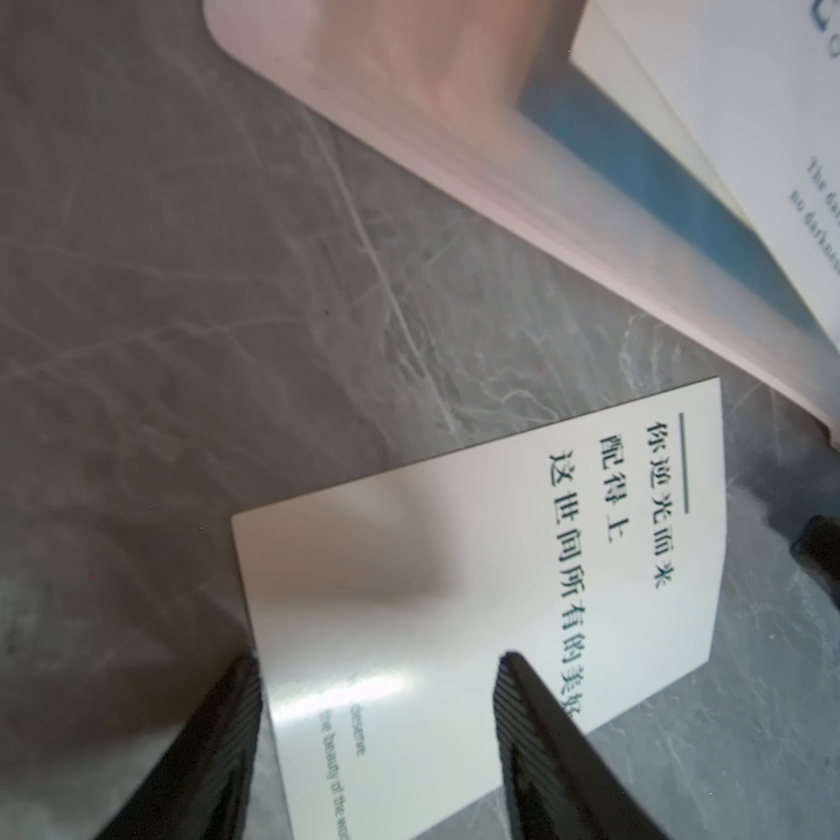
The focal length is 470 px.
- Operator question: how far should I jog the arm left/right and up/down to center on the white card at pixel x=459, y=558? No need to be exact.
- 18 mm to the right, 8 mm up
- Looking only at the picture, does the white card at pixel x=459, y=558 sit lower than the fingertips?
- no
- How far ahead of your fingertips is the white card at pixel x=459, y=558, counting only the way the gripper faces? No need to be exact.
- 23 mm
